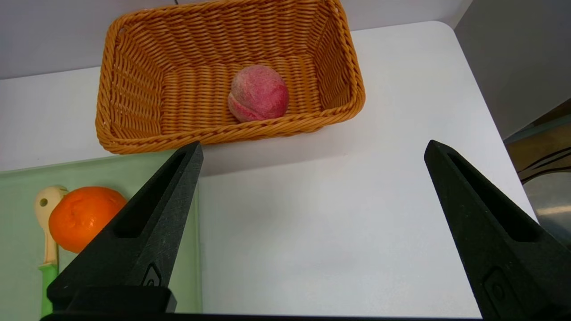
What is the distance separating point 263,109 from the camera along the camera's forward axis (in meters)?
0.327

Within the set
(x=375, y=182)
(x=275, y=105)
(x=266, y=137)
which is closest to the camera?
(x=275, y=105)

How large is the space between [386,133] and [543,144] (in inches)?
46.60

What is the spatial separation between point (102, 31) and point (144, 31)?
7.0cm

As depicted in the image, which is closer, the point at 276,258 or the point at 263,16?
the point at 276,258

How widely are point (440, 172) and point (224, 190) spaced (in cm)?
30.2

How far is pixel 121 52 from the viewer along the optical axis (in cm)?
36.1

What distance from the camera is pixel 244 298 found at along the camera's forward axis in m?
0.326

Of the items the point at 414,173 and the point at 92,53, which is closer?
the point at 414,173

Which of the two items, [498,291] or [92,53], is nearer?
[498,291]

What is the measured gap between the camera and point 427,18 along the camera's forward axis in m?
0.459

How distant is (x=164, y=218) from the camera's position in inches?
3.12

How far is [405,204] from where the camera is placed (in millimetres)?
357

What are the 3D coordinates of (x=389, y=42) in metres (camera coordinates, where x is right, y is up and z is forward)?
(0.160, 0.188, 0.452)

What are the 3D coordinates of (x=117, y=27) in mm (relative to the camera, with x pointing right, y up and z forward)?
(-211, 168, 357)

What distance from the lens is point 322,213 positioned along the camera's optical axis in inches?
14.07

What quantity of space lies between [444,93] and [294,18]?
23.7cm

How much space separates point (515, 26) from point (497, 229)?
675 millimetres

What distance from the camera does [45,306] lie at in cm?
32.4

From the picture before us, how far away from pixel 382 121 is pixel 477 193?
325 mm

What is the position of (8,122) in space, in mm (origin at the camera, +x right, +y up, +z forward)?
(-413, 59, 424)

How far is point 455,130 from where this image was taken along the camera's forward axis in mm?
392

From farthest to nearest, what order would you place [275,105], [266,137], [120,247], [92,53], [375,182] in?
[92,53] → [266,137] → [375,182] → [275,105] → [120,247]
